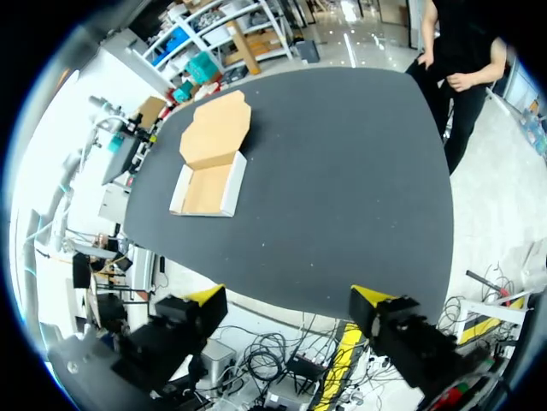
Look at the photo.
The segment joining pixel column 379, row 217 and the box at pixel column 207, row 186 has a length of 40.8cm.
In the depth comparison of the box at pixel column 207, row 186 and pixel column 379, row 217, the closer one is pixel column 379, row 217.
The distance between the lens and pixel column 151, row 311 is 138.1cm.
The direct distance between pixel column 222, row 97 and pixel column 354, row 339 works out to 122.5cm.
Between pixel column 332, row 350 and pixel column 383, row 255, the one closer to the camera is pixel column 383, row 255.
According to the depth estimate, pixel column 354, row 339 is 79.4cm from the camera.
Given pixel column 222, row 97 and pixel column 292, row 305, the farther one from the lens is pixel column 222, row 97.
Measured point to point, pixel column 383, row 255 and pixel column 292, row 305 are 17.8cm apart.
